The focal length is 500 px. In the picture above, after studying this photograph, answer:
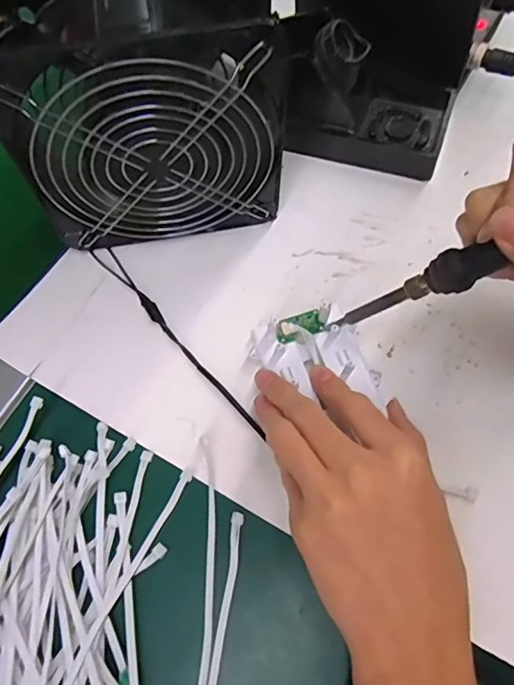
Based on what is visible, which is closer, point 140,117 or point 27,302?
point 140,117

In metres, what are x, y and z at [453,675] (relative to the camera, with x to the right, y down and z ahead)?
(0.080, 0.136, 0.208)

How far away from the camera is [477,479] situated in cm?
28.3

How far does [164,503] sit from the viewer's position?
0.942 ft

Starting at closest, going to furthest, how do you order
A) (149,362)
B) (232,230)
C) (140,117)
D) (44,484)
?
(140,117), (44,484), (149,362), (232,230)

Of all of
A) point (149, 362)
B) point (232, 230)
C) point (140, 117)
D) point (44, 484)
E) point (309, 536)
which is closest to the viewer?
point (309, 536)

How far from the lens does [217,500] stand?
28.7cm

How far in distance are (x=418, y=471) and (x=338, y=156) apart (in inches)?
9.79

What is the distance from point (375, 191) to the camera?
36.9cm

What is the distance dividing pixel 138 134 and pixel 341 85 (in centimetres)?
15.5

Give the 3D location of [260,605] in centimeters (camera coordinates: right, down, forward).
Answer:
(0.2, 13.9, 26.6)

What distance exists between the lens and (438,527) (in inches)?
8.80

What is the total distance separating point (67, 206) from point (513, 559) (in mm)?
319

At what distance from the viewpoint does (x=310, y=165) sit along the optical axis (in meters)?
0.384

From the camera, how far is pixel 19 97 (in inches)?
9.10

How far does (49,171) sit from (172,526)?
0.690 ft

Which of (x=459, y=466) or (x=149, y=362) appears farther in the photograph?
(x=149, y=362)

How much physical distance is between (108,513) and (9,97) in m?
0.218

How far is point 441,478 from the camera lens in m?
0.283

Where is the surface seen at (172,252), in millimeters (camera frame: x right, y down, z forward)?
(-60, -64, 352)

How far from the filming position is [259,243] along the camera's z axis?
14.00 inches

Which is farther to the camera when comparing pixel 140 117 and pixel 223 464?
pixel 223 464

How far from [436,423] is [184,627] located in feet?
0.591
